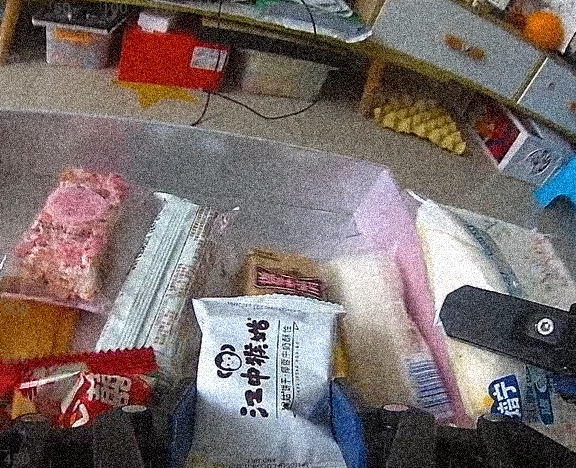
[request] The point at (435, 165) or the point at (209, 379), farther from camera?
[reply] the point at (435, 165)
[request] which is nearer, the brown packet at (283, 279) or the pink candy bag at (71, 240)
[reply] the pink candy bag
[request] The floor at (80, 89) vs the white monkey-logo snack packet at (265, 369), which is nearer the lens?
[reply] the white monkey-logo snack packet
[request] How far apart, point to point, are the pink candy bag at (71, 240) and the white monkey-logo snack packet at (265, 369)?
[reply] 3.0 inches
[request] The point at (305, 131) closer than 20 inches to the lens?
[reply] no
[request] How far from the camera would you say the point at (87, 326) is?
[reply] 5.5 inches
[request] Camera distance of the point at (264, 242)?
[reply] 8.2 inches
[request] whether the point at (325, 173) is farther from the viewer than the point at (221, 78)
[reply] no
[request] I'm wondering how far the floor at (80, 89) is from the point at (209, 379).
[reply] 29.2 inches
